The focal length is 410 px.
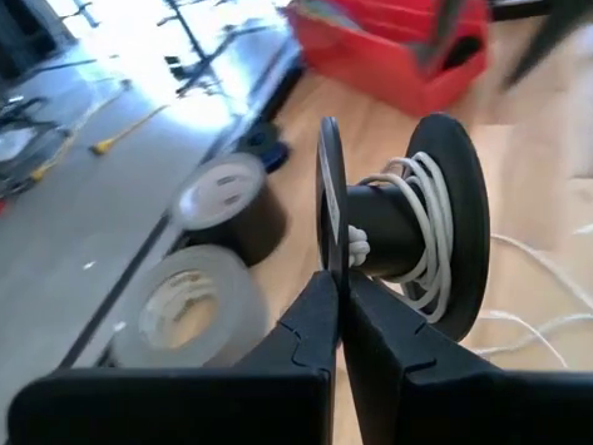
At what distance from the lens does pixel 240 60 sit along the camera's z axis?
10.201 feet

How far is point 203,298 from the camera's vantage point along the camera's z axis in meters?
0.429

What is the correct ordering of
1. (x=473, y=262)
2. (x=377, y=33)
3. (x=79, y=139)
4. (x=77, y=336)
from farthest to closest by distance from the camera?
(x=79, y=139), (x=77, y=336), (x=377, y=33), (x=473, y=262)

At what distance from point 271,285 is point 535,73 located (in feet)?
1.322

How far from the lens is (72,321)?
69.61 inches

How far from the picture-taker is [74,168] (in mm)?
2836

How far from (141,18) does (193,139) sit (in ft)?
7.130

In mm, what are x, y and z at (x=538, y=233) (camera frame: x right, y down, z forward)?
(209, 10, 350)

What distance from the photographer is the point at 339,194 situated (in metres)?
0.107

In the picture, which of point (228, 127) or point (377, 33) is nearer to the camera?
point (377, 33)

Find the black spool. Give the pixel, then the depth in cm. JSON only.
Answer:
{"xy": [398, 228], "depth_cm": 12.5}

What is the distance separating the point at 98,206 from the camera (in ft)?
7.822

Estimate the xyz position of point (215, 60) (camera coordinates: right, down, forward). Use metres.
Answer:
(-0.657, -1.302, 3.260)

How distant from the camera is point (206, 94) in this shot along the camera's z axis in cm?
294.6

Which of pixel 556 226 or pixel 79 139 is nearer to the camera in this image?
pixel 556 226

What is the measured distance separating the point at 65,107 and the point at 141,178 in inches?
69.41

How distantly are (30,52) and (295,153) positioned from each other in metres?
4.560

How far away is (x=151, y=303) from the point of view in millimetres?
395
